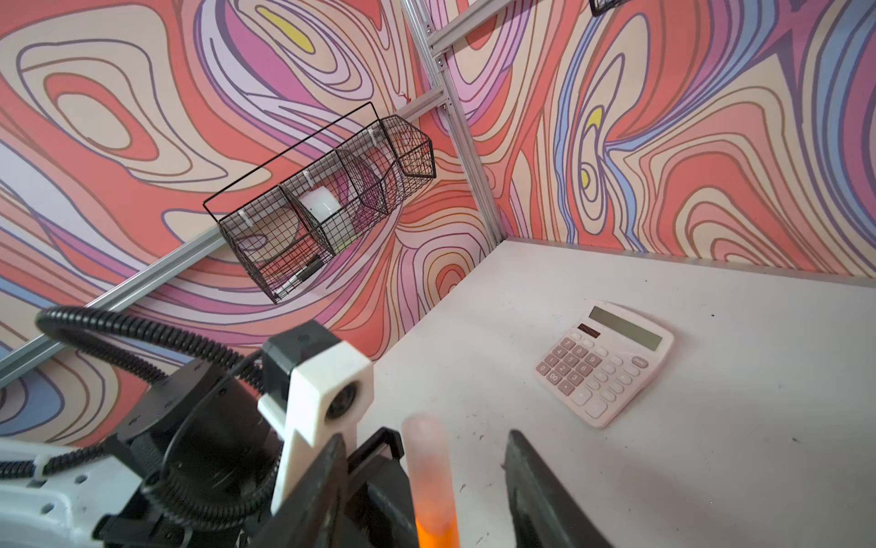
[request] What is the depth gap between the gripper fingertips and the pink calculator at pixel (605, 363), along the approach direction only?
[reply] 243 mm or so.
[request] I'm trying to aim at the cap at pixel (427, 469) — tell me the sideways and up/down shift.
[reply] Approximately 4 mm right and 14 mm down.
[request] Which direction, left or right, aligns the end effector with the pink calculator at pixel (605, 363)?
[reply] right
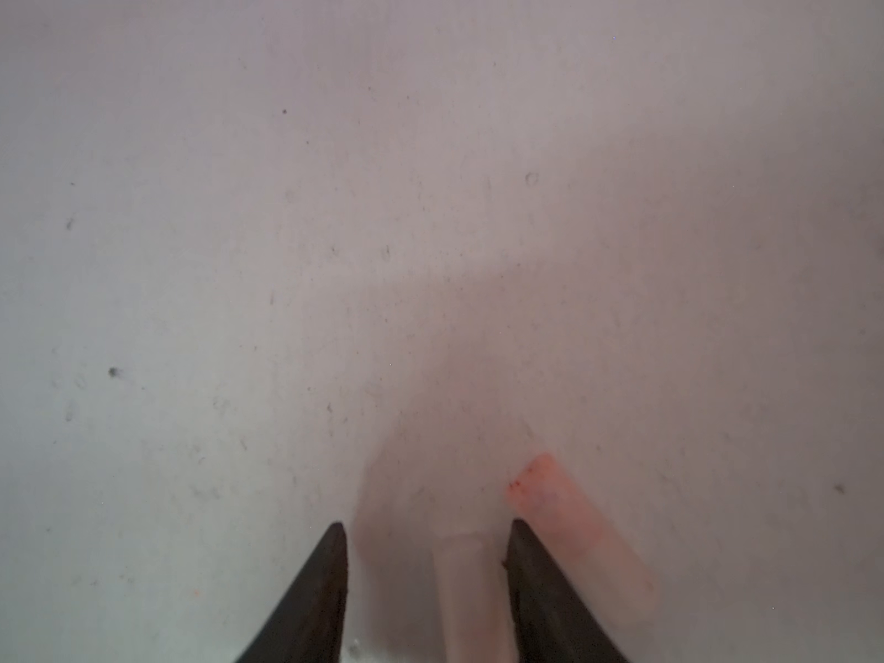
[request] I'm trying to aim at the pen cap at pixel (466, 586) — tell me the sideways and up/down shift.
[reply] Approximately 13 mm right and 13 mm down.
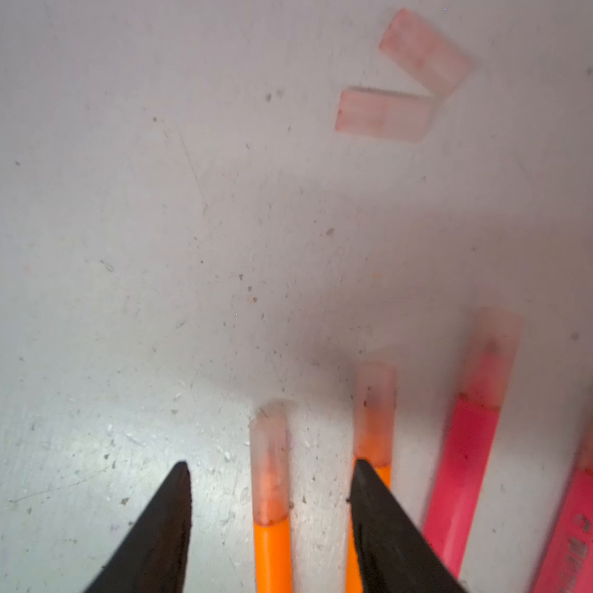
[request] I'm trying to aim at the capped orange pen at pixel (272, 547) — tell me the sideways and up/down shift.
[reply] Approximately 5 mm right and 63 mm down.
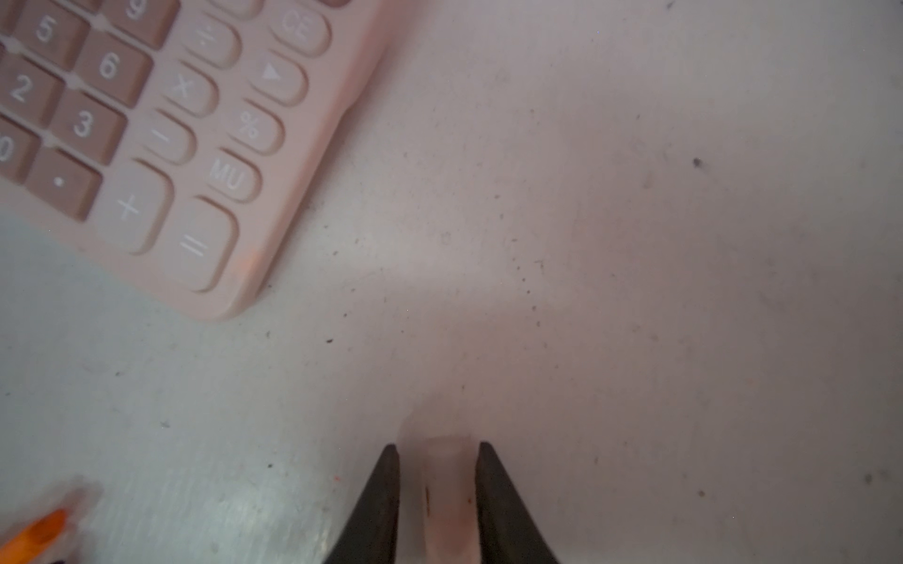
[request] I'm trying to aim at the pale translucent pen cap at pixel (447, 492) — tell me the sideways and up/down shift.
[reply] Approximately 6 mm right and 11 mm down.
